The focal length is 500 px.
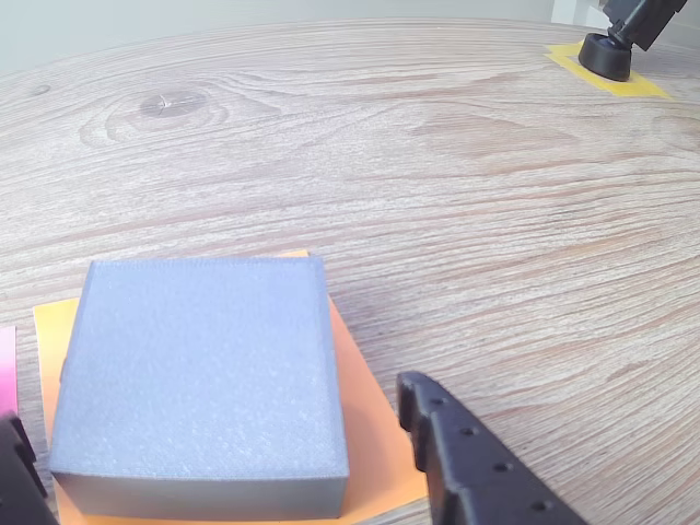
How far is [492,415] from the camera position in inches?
6.71

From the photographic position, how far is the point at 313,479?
111 millimetres

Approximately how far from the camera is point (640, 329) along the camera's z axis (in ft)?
0.653

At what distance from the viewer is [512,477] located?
0.083m

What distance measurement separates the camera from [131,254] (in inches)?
9.12

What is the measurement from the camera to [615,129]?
0.352 m

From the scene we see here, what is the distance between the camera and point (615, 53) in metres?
0.421

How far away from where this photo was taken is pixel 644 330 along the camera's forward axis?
19.9 centimetres

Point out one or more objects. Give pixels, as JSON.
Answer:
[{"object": "wide flat grey block", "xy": [203, 365]}, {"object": "orange paper square", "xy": [373, 438]}]
